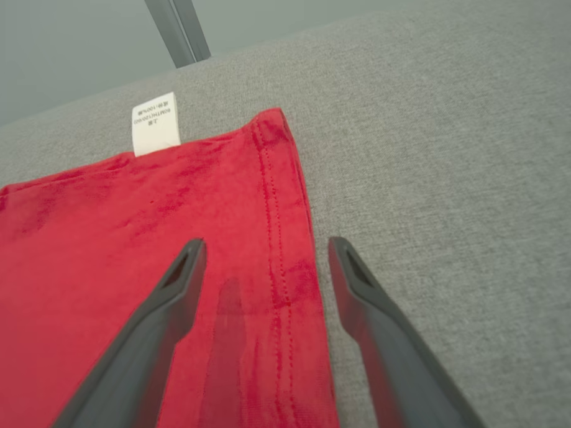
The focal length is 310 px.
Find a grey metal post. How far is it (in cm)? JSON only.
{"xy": [178, 31], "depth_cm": 49.2}
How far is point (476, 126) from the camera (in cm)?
14.7
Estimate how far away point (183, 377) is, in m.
0.110
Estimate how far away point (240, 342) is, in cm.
11.1
